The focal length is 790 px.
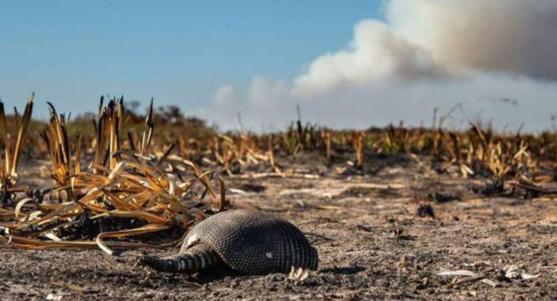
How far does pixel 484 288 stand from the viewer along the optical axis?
3819mm

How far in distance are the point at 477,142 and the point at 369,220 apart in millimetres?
5423

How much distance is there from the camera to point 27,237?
15.0 feet

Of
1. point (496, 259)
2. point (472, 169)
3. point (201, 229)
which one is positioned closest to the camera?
point (201, 229)

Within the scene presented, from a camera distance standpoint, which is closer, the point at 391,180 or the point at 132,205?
the point at 132,205

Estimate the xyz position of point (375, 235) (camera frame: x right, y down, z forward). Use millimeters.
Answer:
(659, 579, 5342)

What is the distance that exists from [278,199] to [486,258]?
353 cm

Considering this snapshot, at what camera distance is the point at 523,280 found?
4042 millimetres

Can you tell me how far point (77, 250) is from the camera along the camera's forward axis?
4323 millimetres

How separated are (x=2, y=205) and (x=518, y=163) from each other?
6.05 metres

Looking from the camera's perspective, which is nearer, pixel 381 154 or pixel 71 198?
pixel 71 198

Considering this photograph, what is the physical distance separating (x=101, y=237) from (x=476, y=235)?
8.64 feet

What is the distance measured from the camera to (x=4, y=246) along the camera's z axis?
169 inches

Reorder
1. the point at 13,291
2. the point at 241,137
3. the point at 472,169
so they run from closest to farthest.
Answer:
1. the point at 13,291
2. the point at 472,169
3. the point at 241,137

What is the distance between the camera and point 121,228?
15.9 ft

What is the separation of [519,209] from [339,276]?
13.0ft

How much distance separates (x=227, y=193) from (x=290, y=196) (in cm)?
69

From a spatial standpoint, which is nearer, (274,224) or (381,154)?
(274,224)

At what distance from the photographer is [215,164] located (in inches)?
445

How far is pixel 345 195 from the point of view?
27.5 ft

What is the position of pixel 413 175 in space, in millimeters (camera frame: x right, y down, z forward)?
(1772, 325, 10336)

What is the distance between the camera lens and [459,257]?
4.57 m

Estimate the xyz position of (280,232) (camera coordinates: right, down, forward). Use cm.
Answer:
(1, 40, 386)
